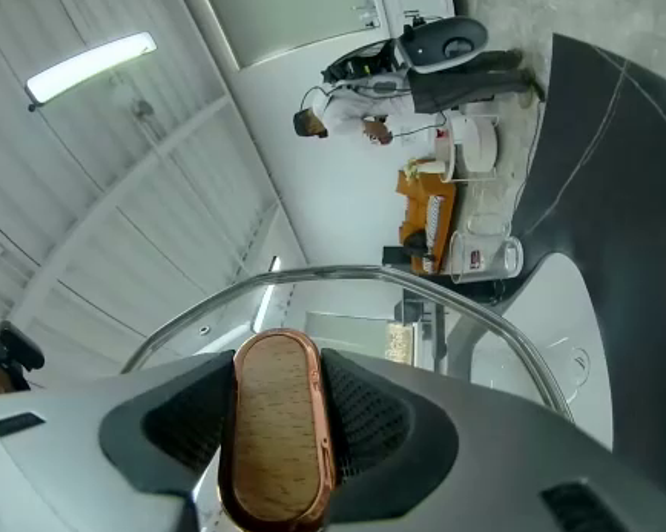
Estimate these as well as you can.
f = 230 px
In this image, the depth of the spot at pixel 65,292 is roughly 0.93 m.
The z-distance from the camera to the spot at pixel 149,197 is 1.59 m.
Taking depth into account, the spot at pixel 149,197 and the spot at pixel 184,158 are 0.65 m apart.
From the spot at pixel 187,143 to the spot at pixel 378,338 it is 4.26 m.
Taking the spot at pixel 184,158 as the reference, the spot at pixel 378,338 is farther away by 2.37 m.
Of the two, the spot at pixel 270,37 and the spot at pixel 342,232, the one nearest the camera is the spot at pixel 270,37.
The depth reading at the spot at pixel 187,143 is 1.95 m.
